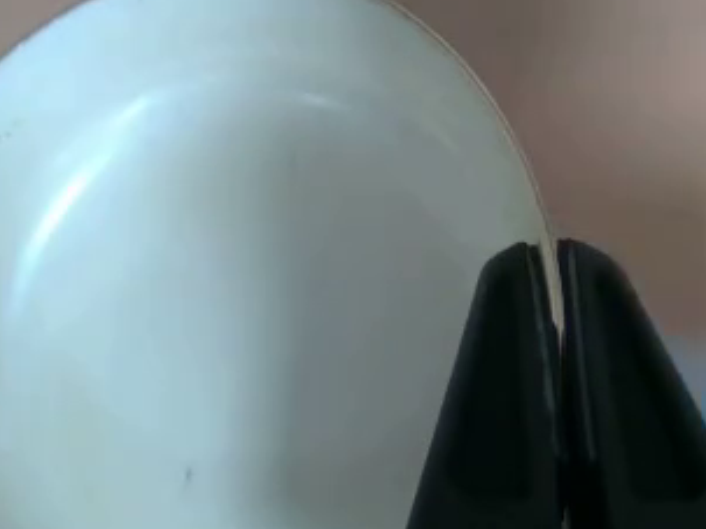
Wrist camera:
- How much is the distance from the small bowl located at (194, 336) to the surface at (450, 124)?
[a] 2.9 in [b] 5.7 in [c] 1.5 in [d] 0.7 in
- a
- How much distance lies between the surface at (332, 143) and the surface at (271, 492), point to point?
[a] 6.5 in [b] 4.4 in [c] 1.9 in [d] 2.9 in
- d
- Seen from the camera, which is farther off, the surface at (450, 124) or the small bowl located at (194, 336)?
[a] the small bowl located at (194, 336) [b] the surface at (450, 124)
- a
- How far are the surface at (196, 320) and the surface at (518, 99) from each other?
[a] 9.0 in [b] 4.3 in
- b
- Camera-to-surface at (332, 143) range?
[a] 14.0 in [b] 6.6 in
- b
- Depth estimate for the surface at (271, 492), please.
[a] 12.1 in [b] 6.3 in
- b
- Tell me the depth offset from the surface at (182, 429) to the surface at (518, 99).
[a] 3.5 in [b] 1.8 in [c] 0.9 in
- b
- Could you estimate how far the surface at (355, 173) is from the camera?
[a] 6.4 in [b] 9.7 in
- a
